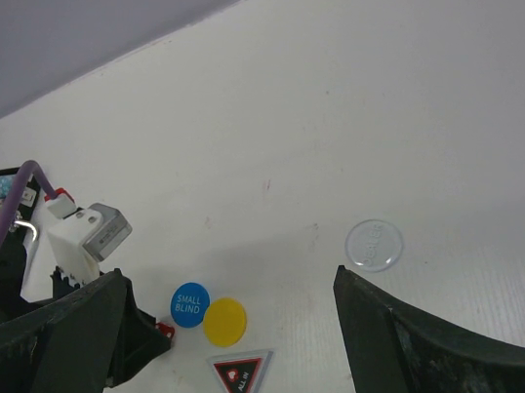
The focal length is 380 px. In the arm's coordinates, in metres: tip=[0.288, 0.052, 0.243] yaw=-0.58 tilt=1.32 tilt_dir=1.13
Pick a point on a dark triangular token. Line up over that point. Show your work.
Dark triangular token: at (240, 372)
Spot straight below the gripper: (360, 343)
Offset right in the image ≈ -0.115 m
Offset up in the image ≈ -0.020 m
Image right, in the arm's axes = (cos(yaw), sin(yaw)) = (cos(-0.58), sin(-0.58)) = (0.836, -0.548)
Image up, in the arm's axes = (-sin(yaw), cos(yaw)) = (0.548, 0.836)
Move = offset right × image right + offset up × image up = -0.115 × (0.836, -0.548) + (-0.020) × (0.548, 0.836) = (-0.107, 0.046) m
Goal = tip + move = (0.288, 0.052) + (-0.107, 0.046) = (0.181, 0.098) m
Length of the move = √((-0.107)² + 0.046²) = 0.116 m
Lined up to begin with (within 0.02 m)? 0.116 ≥ 0.02, so no
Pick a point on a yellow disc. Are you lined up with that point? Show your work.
Yellow disc: at (225, 314)
Spot straight below the gripper: (360, 343)
Offset right in the image ≈ -0.134 m
Offset up in the image ≈ 0.038 m
Image right, in the arm's axes = (cos(yaw), sin(yaw)) = (cos(-0.58), sin(-0.58)) = (0.836, -0.548)
Image up, in the arm's axes = (-sin(yaw), cos(yaw)) = (0.548, 0.836)
Move = offset right × image right + offset up × image up = -0.134 × (0.836, -0.548) + 0.038 × (0.548, 0.836) = (-0.091, 0.105) m
Goal = tip + move = (0.288, 0.052) + (-0.091, 0.105) = (0.197, 0.157) m
Length of the move = √((-0.091)² + 0.105²) = 0.139 m
Lined up (within 0.02 m)? 0.139 ≥ 0.02, so no
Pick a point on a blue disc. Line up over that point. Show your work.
Blue disc: at (190, 298)
Spot straight below the gripper: (360, 343)
Offset right in the image ≈ -0.179 m
Offset up in the image ≈ 0.060 m
Image right, in the arm's axes = (cos(yaw), sin(yaw)) = (cos(-0.58), sin(-0.58)) = (0.836, -0.548)
Image up, in the arm's axes = (-sin(yaw), cos(yaw)) = (0.548, 0.836)
Move = offset right × image right + offset up × image up = -0.179 × (0.836, -0.548) + 0.060 × (0.548, 0.836) = (-0.117, 0.148) m
Goal = tip + move = (0.288, 0.052) + (-0.117, 0.148) = (0.171, 0.200) m
Length of the move = √((-0.117)² + 0.148²) = 0.189 m
Lined up to begin with (within 0.02 m)? 0.189 ≥ 0.02, so no
